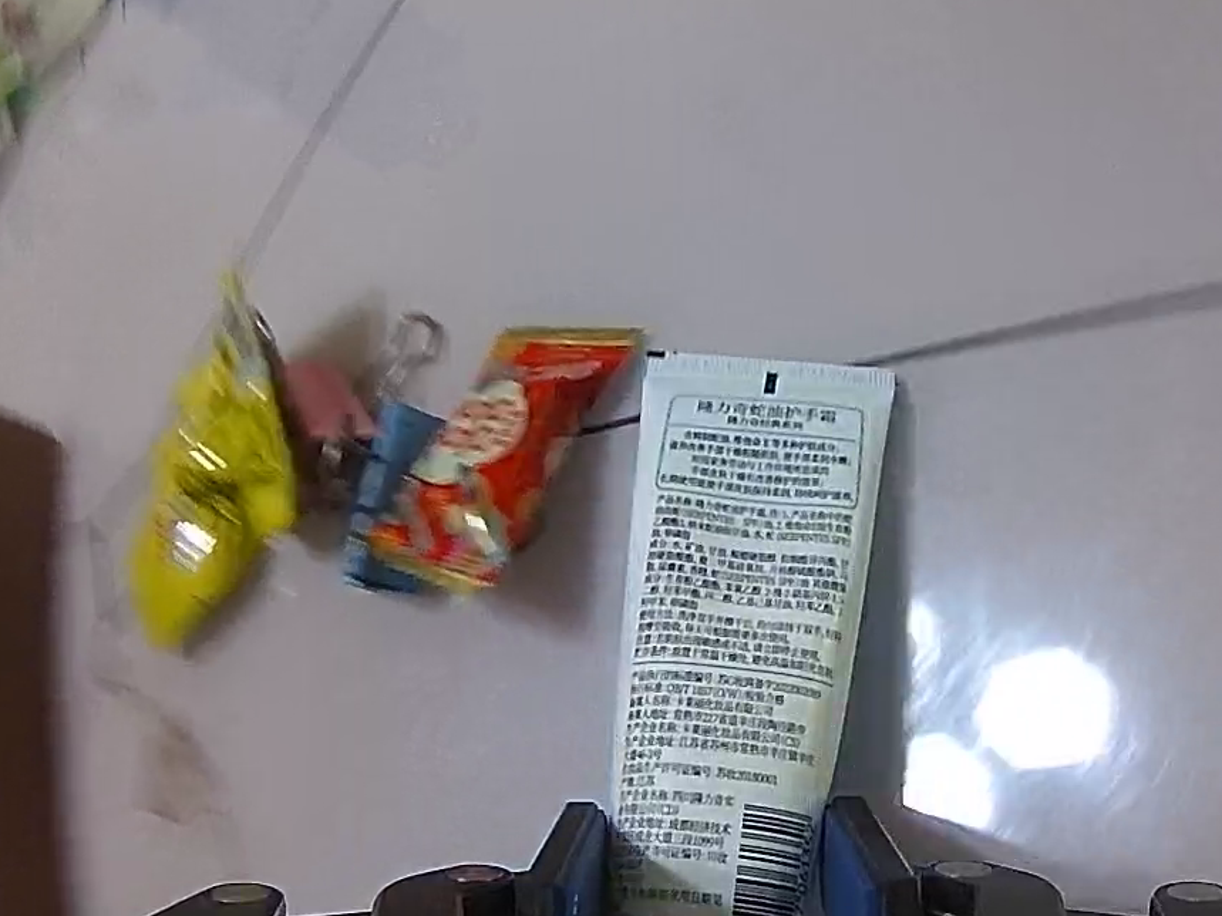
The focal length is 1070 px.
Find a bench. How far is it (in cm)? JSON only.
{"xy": [1145, 155], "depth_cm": 18.8}
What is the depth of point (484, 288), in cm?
26.8
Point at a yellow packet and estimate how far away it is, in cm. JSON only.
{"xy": [206, 497], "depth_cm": 28.0}
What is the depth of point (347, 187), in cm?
31.5
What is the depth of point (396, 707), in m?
0.249
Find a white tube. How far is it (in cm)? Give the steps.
Position in the image: (740, 639)
Opposite edges: (619, 688), (847, 711)
Size in pixels = sqrt((847 - 619)**2 + (711 - 688)**2) = 229 px
True size ~ 3.2 cm
Distance = focal length * true size / size in pixels = 1070 * 3.2 / 229 = 15.0 cm
